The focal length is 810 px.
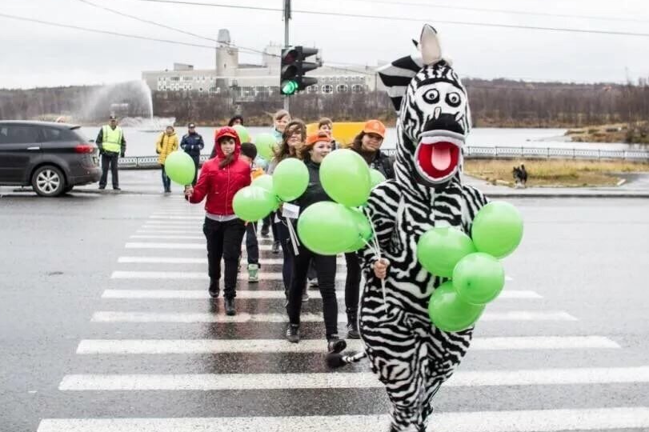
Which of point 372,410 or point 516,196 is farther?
point 516,196

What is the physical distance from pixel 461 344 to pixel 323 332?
2.96 m

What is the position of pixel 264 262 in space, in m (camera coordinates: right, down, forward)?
(-0.80, 0.63, 10.90)

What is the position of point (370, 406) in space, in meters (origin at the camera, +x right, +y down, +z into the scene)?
(0.32, 1.30, 5.58)

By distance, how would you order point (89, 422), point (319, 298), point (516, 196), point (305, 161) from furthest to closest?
point (516, 196) > point (319, 298) > point (305, 161) > point (89, 422)

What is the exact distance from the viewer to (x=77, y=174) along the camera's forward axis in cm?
1841

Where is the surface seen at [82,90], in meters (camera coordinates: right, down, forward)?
(-16.64, -8.60, 55.81)

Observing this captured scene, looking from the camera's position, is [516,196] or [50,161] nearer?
[50,161]

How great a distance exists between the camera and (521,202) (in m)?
21.3

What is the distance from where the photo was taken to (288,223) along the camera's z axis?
24.3 ft

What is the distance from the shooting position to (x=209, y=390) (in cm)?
587

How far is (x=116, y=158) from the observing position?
68.6 feet

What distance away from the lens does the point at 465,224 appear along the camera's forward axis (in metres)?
4.54

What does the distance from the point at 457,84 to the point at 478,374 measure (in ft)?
8.93

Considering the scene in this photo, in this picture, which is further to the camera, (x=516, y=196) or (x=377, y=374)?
(x=516, y=196)

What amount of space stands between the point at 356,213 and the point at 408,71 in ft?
2.96

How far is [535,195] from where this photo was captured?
23.4 m

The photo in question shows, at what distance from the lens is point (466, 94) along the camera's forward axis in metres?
4.57

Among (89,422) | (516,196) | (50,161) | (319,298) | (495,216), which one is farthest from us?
(516,196)

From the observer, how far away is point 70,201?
17.8 meters

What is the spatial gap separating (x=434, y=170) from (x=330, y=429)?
1.86 m

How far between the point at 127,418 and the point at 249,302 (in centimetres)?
341

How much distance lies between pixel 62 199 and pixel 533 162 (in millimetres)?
30347
